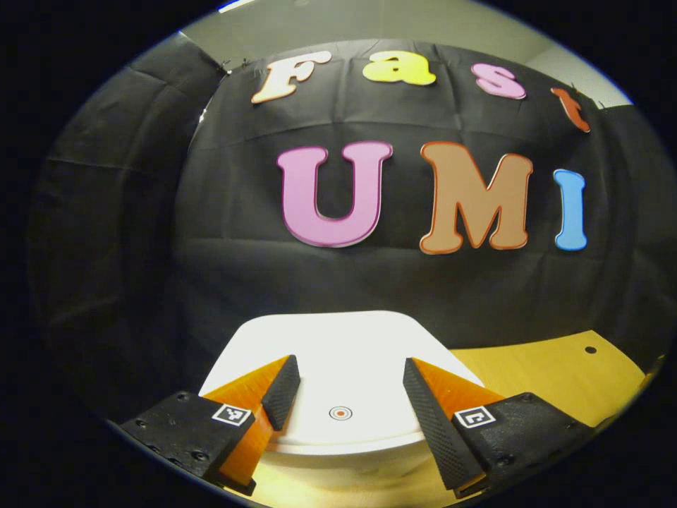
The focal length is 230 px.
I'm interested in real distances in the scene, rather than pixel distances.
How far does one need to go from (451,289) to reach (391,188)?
0.33 m

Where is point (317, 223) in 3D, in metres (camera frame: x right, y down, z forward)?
(-0.054, -0.089, 0.565)

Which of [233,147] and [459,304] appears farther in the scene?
[233,147]

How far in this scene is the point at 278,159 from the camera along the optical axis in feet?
1.85

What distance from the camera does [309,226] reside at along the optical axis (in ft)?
1.88

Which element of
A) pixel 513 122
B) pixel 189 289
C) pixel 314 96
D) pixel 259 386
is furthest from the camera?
pixel 189 289

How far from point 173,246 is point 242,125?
0.52m

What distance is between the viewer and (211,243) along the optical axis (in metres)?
0.64

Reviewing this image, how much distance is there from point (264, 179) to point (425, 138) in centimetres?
45.5

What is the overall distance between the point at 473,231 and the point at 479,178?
0.491 feet

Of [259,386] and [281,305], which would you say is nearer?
[259,386]

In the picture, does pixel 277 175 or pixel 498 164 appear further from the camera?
pixel 277 175

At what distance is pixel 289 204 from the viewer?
0.58m

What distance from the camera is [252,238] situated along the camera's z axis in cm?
61.4

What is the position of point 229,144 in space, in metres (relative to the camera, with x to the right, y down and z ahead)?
(-0.373, -0.414, 0.598)

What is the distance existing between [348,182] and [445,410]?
54.3cm

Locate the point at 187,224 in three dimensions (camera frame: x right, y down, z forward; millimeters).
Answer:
(-525, -115, 641)

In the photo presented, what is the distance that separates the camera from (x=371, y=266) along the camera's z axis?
551 mm

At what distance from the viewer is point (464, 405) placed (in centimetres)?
6.7

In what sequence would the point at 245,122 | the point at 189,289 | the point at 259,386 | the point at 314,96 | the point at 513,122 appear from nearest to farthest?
the point at 259,386
the point at 513,122
the point at 314,96
the point at 245,122
the point at 189,289

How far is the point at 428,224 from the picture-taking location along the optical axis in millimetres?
493

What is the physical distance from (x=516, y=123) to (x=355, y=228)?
60.0 cm

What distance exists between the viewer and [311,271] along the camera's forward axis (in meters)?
0.59
